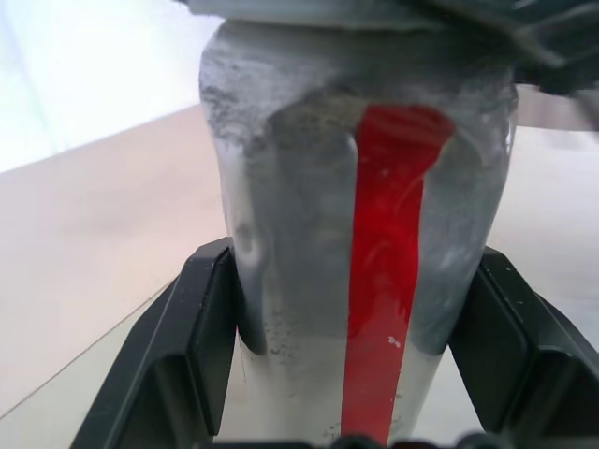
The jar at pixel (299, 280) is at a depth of 64 mm.
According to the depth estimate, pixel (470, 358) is 76 mm from the camera.
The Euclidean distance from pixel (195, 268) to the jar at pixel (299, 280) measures 23 mm.
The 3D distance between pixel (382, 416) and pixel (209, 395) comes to 40 mm.
